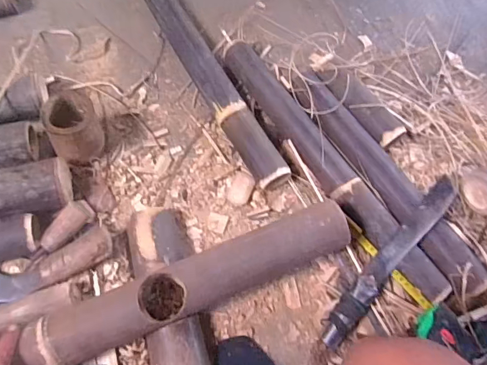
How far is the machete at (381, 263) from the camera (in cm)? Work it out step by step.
Edges: (454, 179), (323, 343)
Real span ≈ 33.2 cm
Span in pixels = √((454 − 323)² + (343 − 179)²) = 210 px
Focal length ≈ 410 px
Depth = focal length × real span / span in pixels = 410 × 33.2 / 210 = 64.8 cm
